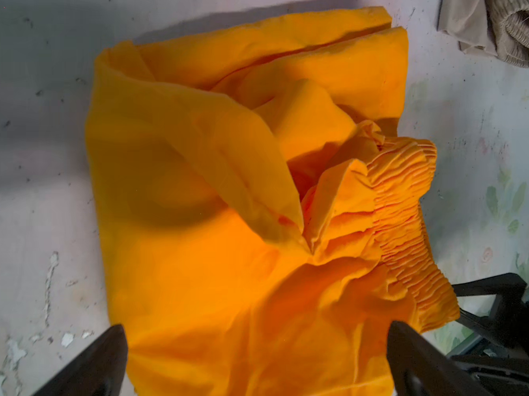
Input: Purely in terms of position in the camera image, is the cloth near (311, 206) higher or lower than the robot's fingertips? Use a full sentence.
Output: The cloth near (311, 206) is higher in the camera image.
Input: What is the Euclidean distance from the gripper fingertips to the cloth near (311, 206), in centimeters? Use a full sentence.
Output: The gap from the gripper tips to the cloth near (311, 206) is around 7.9 cm.
